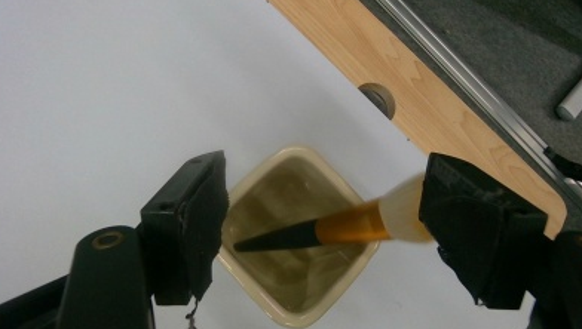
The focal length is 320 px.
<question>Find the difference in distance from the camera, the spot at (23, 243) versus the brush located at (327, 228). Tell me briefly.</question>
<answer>5.8 cm behind.</answer>
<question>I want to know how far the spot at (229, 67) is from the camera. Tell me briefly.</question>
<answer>Maybe 30.4 cm.</answer>
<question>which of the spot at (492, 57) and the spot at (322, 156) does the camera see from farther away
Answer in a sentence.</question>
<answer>It's the spot at (492, 57).</answer>
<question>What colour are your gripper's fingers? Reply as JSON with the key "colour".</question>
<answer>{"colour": "black"}</answer>
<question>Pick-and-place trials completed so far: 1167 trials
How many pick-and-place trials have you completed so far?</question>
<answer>I have completed 1167 trials so far.</answer>
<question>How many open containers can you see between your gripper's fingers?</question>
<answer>One</answer>
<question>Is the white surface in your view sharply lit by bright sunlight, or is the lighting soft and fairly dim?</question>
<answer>Soft and fairly dim</answer>
